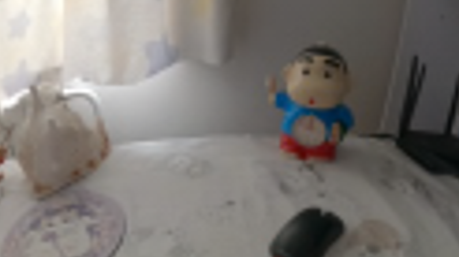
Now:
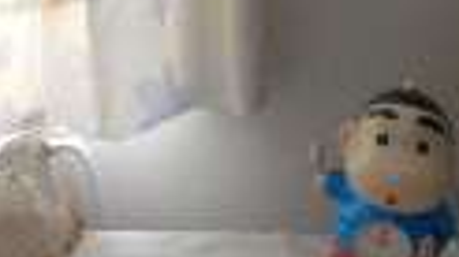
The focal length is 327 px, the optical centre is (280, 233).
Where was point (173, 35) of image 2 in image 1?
[167, 10]
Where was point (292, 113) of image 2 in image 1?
[249, 62]
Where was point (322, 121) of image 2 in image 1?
[270, 66]
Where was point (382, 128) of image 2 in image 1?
[305, 66]
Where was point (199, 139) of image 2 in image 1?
[181, 83]
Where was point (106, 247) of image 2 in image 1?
[131, 151]
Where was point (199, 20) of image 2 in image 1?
[185, 0]
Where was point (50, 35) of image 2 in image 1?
[72, 10]
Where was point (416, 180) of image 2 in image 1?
[324, 90]
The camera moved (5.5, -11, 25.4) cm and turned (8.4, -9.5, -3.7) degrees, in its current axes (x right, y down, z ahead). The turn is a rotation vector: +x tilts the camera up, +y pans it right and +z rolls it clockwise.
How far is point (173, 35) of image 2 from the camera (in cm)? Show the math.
In image 1: (167, 10)
Lens distortion: too large to triangulate
Depth by eye ~ 46.1 cm
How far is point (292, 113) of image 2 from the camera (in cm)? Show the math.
In image 1: (249, 62)
Lens distortion: too large to triangulate
Depth by eye ~ 58.4 cm
